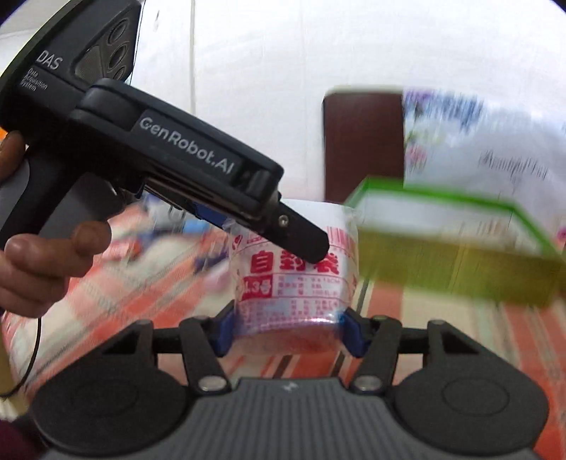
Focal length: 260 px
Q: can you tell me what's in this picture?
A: a black gripper device is held over a table with an orange and white cloth, with a clear-wrapped red and white packet at its jaws, a green box behind and other small items off to the left.
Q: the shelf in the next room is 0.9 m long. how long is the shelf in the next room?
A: the shelf in the next room is 0.9 m long.
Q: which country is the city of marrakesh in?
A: marrakesh is in morocco.
Q: What's the distance from my viewpoint to the surface at (484,268) in centimeters?
A: ~21.0 centimetres
Q: Depth of the surface at (183,271) minus depth of the checked tablecloth near (148,293) in centimeters?
A: ~4.9 centimetres
Q: Could you figure out which of the surface at (312,115) and the green box near (456,268) is farther away?
A: the surface at (312,115)
Q: Not the pixel distance, the real one: how far is the checked tablecloth near (148,293) from the green box near (456,268) in centimeters?
A: ~34.3 centimetres
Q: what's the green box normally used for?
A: holding or storing things
